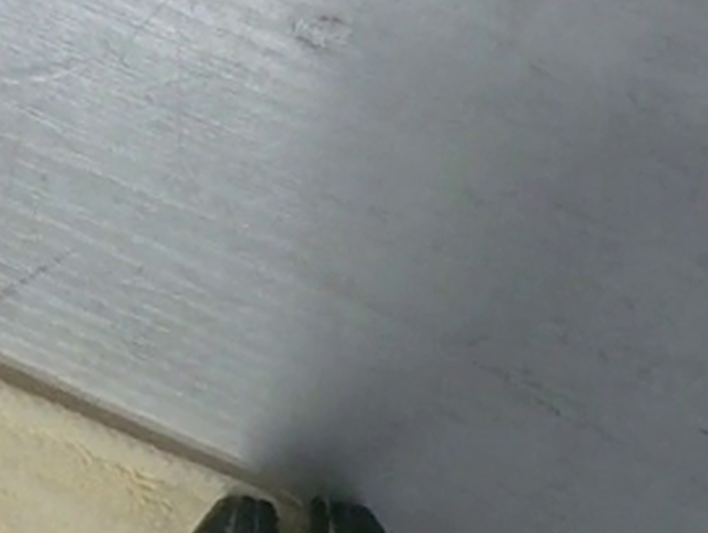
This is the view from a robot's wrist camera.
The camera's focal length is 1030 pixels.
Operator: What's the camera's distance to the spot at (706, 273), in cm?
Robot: 11.6cm
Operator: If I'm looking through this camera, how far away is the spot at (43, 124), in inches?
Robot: 4.7in
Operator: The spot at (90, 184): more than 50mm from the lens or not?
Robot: Yep
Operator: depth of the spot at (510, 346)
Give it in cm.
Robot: 12.5cm
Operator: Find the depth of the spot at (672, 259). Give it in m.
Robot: 0.115m
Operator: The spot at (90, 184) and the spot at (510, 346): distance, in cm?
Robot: 5.4cm
